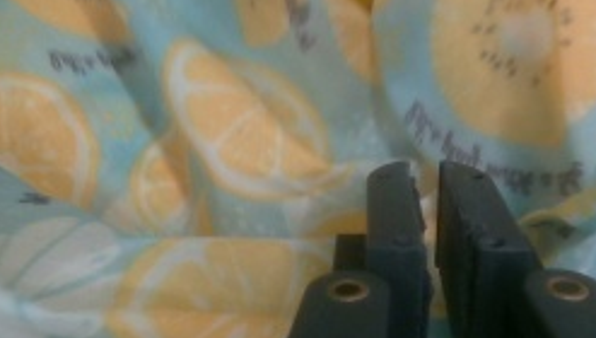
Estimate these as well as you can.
Query: What's the depth to the surface at [54, 133]? In millimetres, please. No need to be exact.
Result: 142
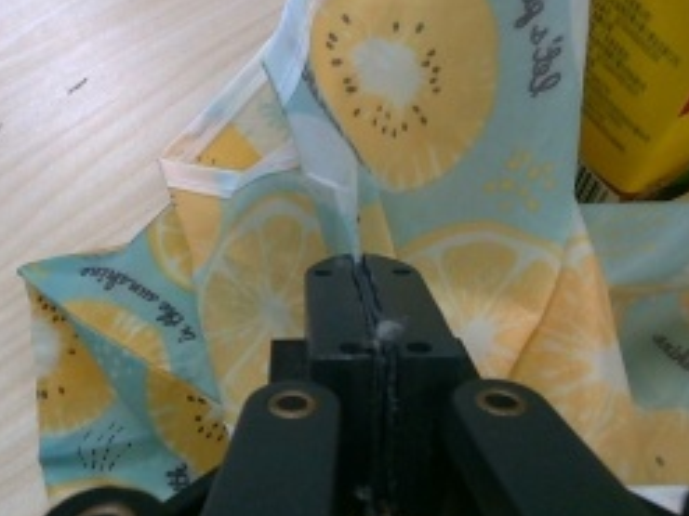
Query: What's the depth to the surface at [347, 191]? In millimetres, please. No need to be exact.
Result: 114
